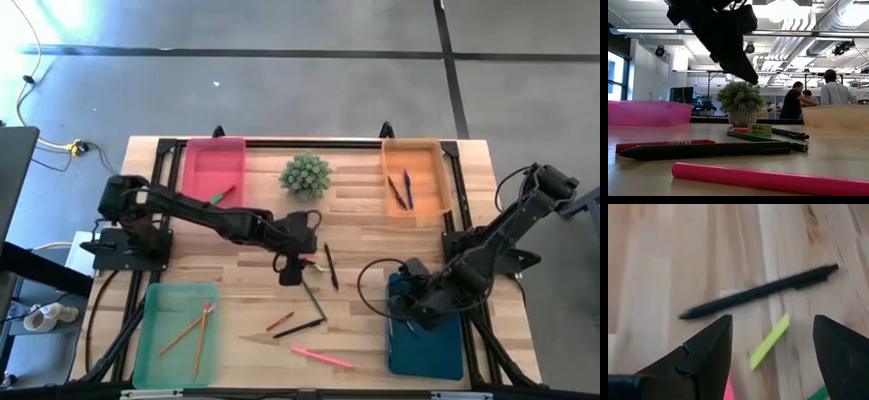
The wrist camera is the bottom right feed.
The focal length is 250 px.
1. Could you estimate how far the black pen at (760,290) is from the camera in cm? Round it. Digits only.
21
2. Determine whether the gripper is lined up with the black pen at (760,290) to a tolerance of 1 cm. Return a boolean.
false
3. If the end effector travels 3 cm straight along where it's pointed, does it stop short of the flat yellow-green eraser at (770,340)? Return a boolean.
true
